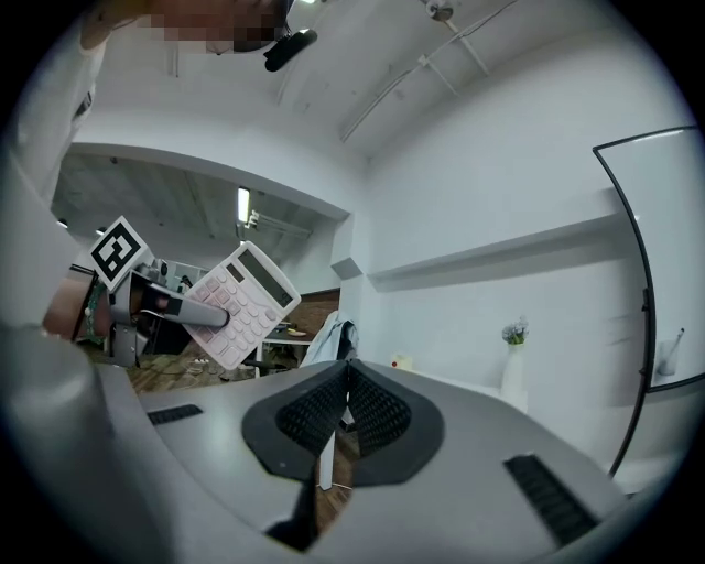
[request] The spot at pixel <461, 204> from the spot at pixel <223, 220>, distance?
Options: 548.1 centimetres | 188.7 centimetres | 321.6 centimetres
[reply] 548.1 centimetres
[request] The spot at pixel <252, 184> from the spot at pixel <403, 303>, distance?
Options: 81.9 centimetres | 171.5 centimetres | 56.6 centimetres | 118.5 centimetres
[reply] 171.5 centimetres
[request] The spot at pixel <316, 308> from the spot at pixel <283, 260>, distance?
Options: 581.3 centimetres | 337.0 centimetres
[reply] 337.0 centimetres
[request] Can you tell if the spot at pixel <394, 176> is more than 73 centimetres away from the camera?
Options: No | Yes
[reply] Yes
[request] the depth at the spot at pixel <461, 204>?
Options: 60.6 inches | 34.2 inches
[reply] 34.2 inches
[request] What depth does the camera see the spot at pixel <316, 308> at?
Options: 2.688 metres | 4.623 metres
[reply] 2.688 metres
